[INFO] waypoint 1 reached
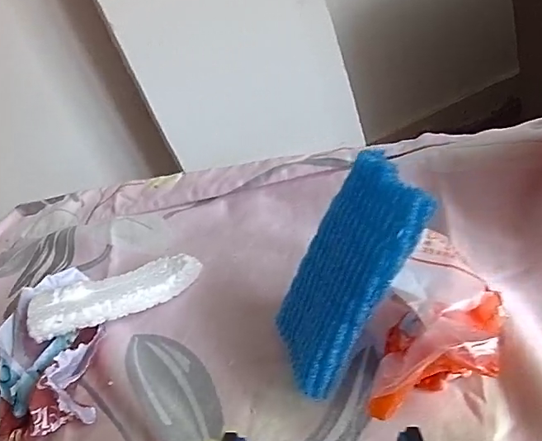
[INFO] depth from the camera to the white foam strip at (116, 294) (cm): 25.7
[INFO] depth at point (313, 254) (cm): 20.5
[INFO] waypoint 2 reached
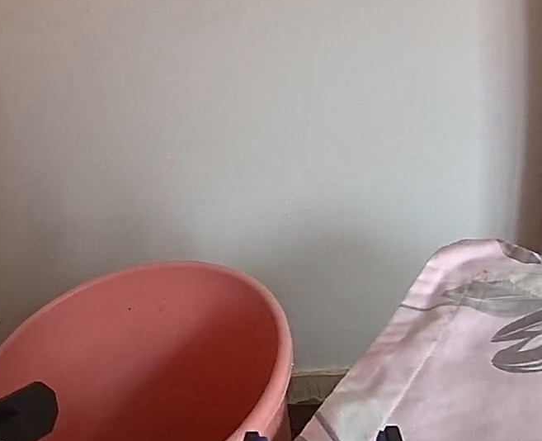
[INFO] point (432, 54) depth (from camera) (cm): 60.6
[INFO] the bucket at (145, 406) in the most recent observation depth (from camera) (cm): 42.3
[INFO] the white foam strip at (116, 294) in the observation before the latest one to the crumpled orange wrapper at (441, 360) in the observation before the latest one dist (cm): 17.0
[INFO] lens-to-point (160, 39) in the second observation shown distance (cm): 63.8
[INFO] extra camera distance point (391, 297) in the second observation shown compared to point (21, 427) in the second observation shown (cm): 64.8
